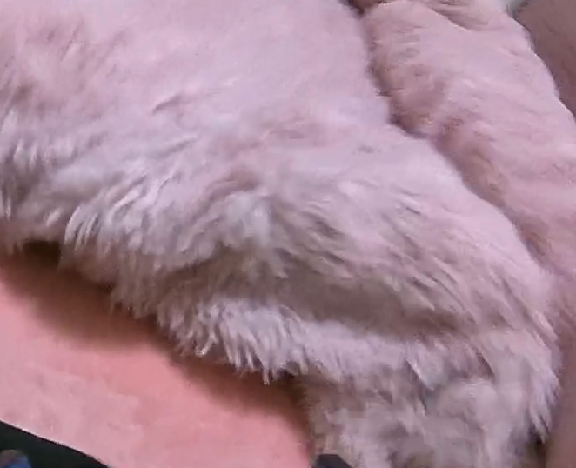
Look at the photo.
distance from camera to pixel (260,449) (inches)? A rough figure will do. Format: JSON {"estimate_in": 11}
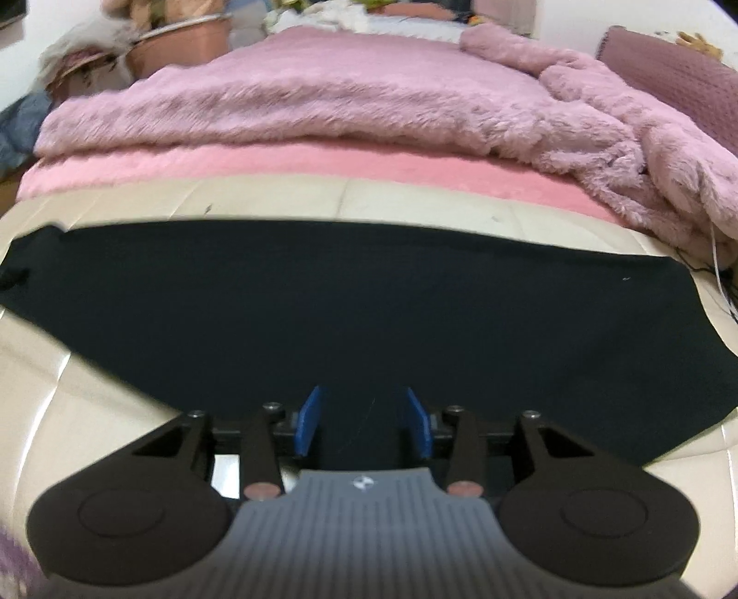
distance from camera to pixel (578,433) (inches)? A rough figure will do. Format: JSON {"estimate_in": 7}
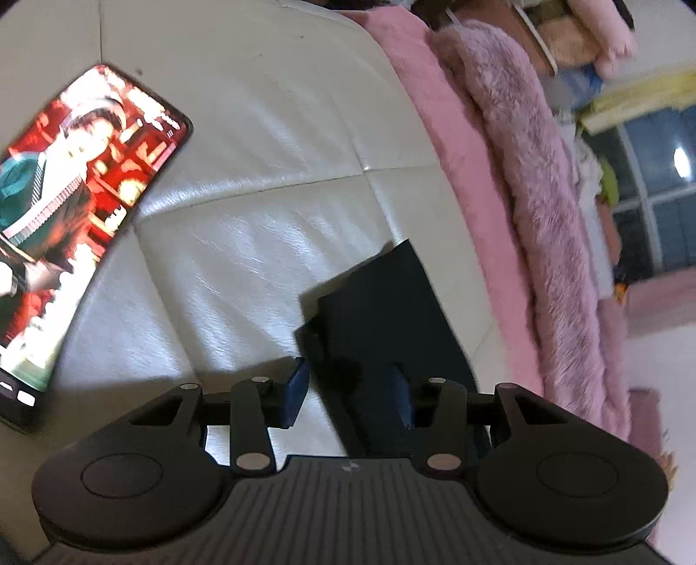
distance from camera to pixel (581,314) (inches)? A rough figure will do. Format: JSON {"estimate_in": 15}
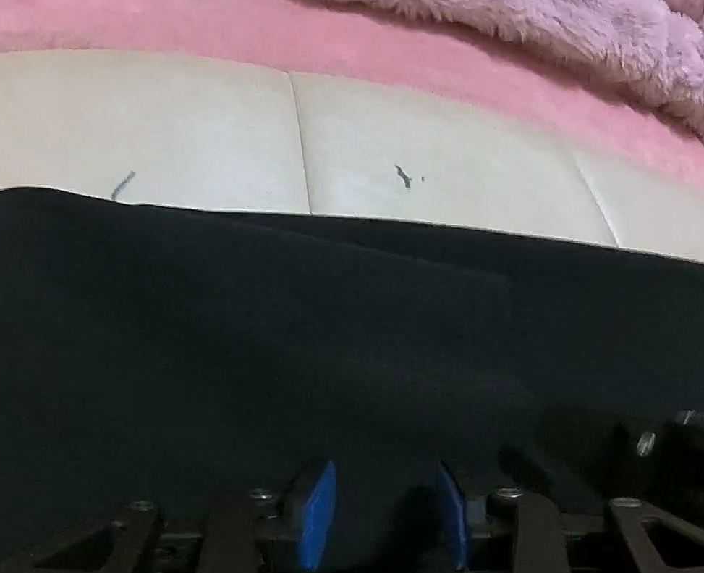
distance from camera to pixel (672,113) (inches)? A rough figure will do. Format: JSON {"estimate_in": 19}
